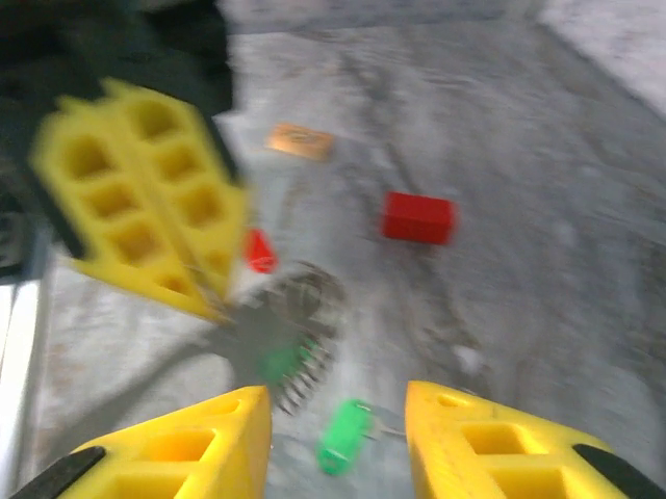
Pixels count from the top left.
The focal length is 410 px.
[INFO] the small red key seen at <257, 253> side-to-side offset from the gripper axis (centimeters): left by 6
[INFO] finger-to-green key seen at <343, 436> gap (centimeters): 18
[INFO] gripper advance to level with the small red key seen at <257, 253> (centimeters): 23
